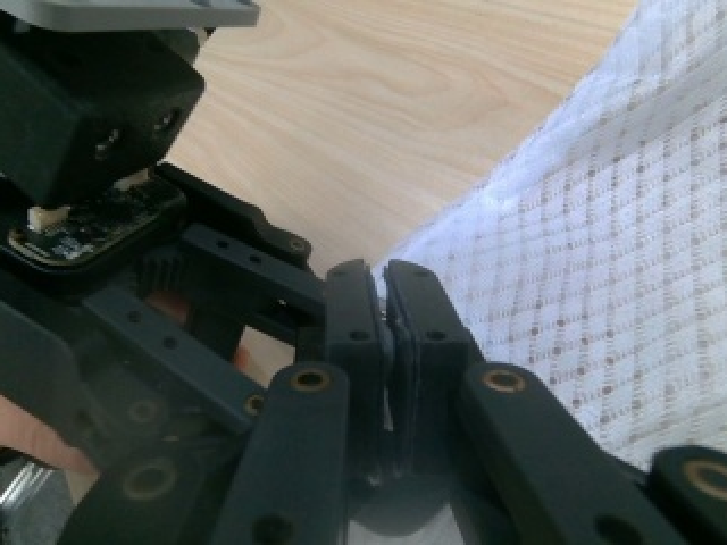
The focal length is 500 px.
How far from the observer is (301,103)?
285 millimetres

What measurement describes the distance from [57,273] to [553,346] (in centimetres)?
14.0

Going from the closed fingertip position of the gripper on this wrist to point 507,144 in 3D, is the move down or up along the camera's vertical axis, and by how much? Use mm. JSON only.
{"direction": "up", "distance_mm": 59}

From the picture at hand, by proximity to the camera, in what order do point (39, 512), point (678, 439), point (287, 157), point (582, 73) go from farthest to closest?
point (39, 512) → point (287, 157) → point (582, 73) → point (678, 439)

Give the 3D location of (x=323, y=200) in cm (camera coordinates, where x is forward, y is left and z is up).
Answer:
(24.2, 2.0, 3.5)

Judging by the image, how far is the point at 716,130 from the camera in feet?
0.507

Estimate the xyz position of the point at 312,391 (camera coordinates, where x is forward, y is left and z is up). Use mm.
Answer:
(65, 7, -16)

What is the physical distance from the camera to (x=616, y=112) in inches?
6.47

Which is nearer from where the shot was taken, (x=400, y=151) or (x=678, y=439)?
(x=678, y=439)

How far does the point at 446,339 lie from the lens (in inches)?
2.94

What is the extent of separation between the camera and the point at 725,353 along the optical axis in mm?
137

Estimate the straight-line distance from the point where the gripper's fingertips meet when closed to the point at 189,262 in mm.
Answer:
48

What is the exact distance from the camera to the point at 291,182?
0.259m

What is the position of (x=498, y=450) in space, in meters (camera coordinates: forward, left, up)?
(0.058, -0.016, -0.021)

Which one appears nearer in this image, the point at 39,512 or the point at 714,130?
the point at 714,130

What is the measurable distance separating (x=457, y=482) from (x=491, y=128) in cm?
17.1

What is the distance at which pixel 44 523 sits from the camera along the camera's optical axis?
117.3cm

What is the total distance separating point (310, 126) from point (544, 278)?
0.159 metres

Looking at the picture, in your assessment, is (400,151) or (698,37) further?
(400,151)

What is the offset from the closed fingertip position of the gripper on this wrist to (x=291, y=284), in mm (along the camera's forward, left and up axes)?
(16, 21, 3)

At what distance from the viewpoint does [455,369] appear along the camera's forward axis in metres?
0.075

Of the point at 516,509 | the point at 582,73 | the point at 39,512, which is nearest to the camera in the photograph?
the point at 516,509

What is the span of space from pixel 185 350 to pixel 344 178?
16.2 centimetres

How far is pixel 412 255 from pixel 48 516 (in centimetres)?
140.1

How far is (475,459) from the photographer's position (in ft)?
0.228

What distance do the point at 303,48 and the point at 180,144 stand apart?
104 millimetres

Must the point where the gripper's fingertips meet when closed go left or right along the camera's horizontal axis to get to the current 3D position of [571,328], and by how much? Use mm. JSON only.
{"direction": "right", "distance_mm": 64}
